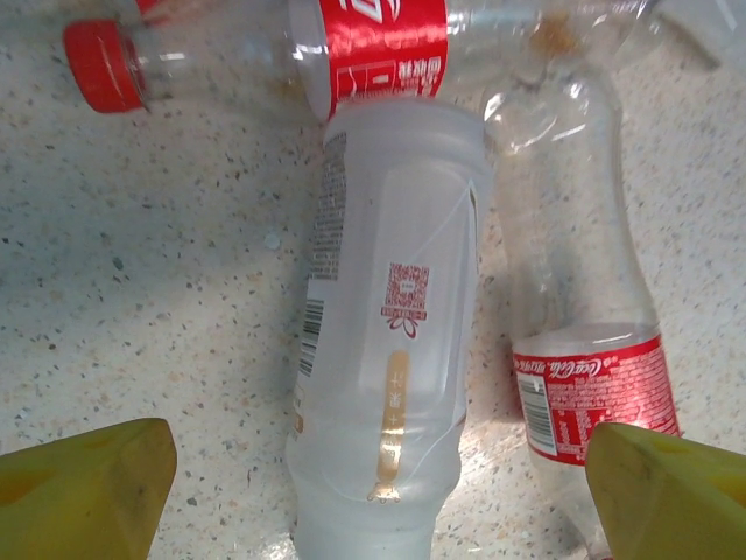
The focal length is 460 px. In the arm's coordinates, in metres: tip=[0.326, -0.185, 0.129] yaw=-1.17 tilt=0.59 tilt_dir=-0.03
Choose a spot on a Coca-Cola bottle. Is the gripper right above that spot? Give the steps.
Coca-Cola bottle: at (288, 58)
Spot straight below the gripper: (333, 394)
Gap right in the image: about -0.015 m
Gap up in the image: about 0.113 m
Image right, in the arm's axes = (cos(yaw), sin(yaw)) = (cos(-1.17), sin(-1.17)) = (0.390, -0.921)
Image up, in the arm's axes = (-sin(yaw), cos(yaw)) = (0.921, 0.390)
Move = gap right * image right + gap up * image up = -0.015 * (0.390, -0.921) + 0.113 * (0.921, 0.390) = (0.098, 0.058) m
New position = tip + move = (0.326, -0.185) + (0.098, 0.058) = (0.424, -0.127) m
Length of the move = sqrt(0.098^2 + 0.058^2) = 0.114 m
Lined up (within 0.02 m)? 0.114 >= 0.02, so no
